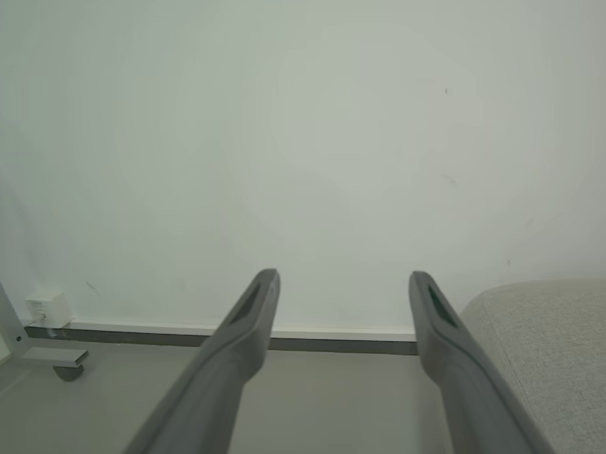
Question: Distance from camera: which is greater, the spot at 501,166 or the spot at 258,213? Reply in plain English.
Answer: Comparing the spot at 501,166 with the spot at 258,213, the object at greater depth is the spot at 258,213.

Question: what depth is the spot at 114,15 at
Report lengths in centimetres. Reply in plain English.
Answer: The distance from the camera to the spot at 114,15 is 66.5 centimetres.

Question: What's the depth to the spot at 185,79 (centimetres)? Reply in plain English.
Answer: The spot at 185,79 lies at roughly 67.6 centimetres from the camera.

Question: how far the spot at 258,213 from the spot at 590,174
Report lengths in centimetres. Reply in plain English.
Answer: The straight-line distance between the spot at 258,213 and the spot at 590,174 is 65.3 centimetres.

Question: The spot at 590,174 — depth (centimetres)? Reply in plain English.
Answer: The spot at 590,174 sits 54.6 centimetres from the camera.

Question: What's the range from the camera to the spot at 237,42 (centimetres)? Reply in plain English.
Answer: The spot at 237,42 has a depth from the camera of 63.0 centimetres.

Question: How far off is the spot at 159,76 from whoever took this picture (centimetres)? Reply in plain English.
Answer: From where the picture was taken, the spot at 159,76 is about 68.5 centimetres away.

